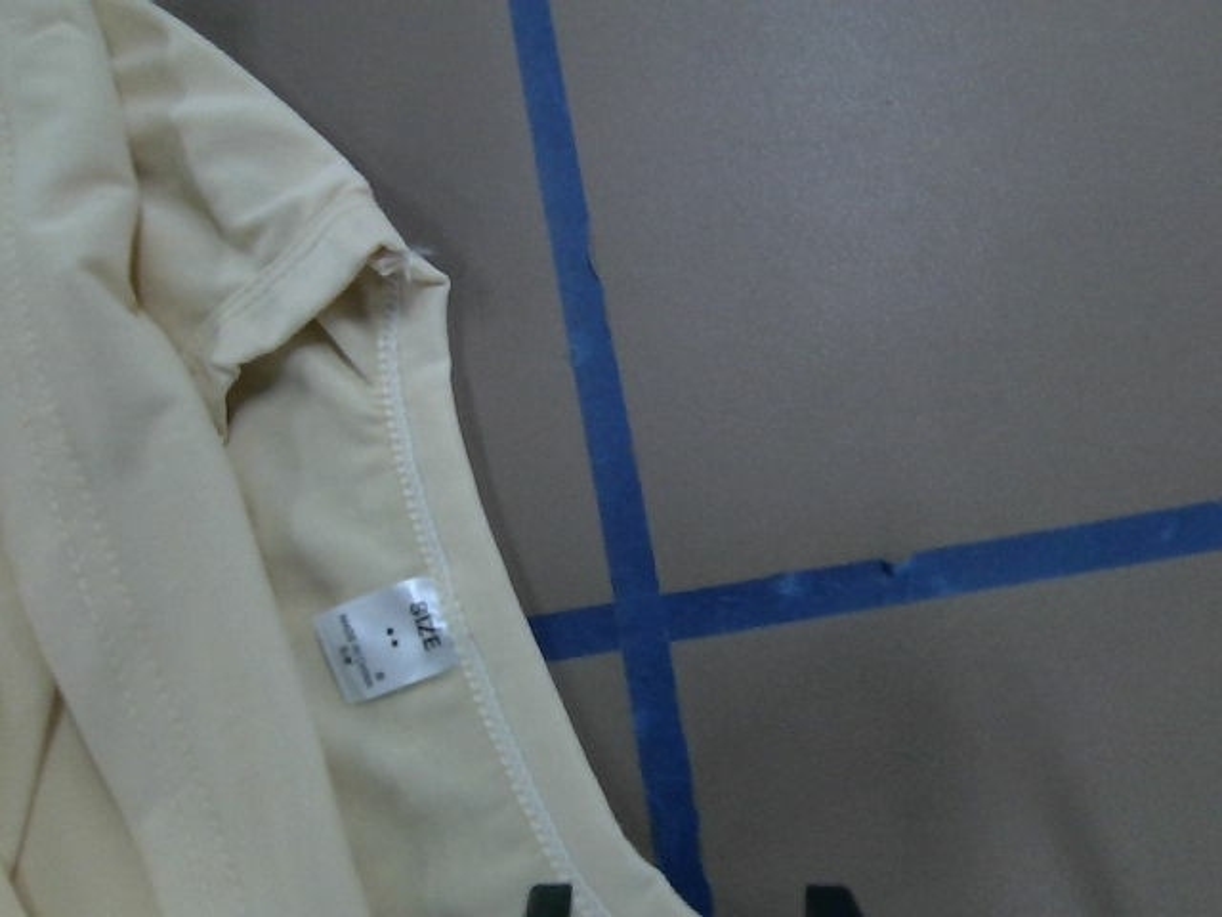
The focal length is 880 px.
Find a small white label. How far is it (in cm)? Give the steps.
Position in the image: (384, 640)
Edge pixels: (328, 662), (443, 619)
Size in pixels = √((443 − 328)² + (662 − 619)²) = 123 px
True size ≈ 2.6 cm
Depth = focal length × true size / size in pixels = 880 × 2.6 / 123 = 18.6 cm
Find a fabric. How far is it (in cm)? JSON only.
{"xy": [235, 459], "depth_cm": 19.8}
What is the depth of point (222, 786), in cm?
17.5
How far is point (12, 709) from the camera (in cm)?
18.8
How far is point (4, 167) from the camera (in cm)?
19.0
